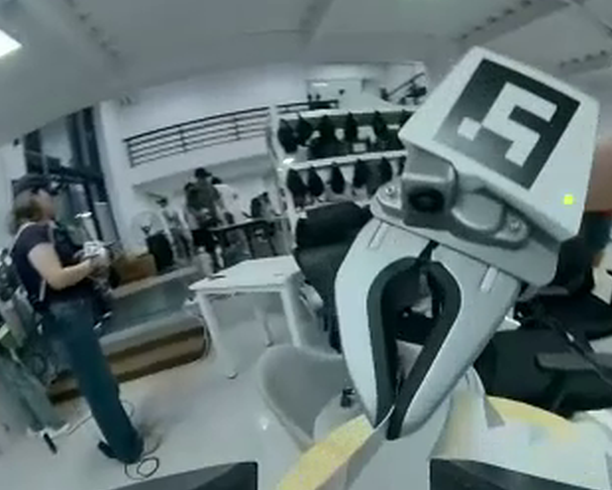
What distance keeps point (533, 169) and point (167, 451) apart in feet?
6.659

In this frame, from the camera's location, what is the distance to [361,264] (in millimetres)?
154

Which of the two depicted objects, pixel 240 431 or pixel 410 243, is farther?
pixel 240 431

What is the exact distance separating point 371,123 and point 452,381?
115.02 inches

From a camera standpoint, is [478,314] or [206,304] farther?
[206,304]

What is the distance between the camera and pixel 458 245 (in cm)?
13.7

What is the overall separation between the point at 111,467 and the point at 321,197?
252.4 centimetres

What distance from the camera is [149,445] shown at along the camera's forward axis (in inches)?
59.85

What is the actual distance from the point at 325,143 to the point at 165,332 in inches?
94.91

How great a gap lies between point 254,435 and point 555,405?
57.94 inches

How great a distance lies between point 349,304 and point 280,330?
2.556m

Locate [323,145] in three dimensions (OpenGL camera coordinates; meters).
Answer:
(0.143, 0.884, -2.696)

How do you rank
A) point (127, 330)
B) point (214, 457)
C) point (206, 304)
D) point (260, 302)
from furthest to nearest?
point (127, 330) → point (260, 302) → point (206, 304) → point (214, 457)

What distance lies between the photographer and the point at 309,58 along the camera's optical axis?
326.8cm

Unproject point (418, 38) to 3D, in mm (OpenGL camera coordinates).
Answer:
(1225, 2528, -3221)

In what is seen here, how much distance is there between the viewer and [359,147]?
9.196 ft

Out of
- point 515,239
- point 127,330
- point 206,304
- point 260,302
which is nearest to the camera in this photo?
point 515,239

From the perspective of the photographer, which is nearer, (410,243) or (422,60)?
(410,243)

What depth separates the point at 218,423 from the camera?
162.1cm

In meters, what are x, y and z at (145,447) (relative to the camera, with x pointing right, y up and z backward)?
(-1.046, -1.174, -1.506)

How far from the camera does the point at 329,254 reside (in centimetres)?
155.6

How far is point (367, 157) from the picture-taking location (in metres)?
2.694

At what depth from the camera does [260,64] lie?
320.7 cm
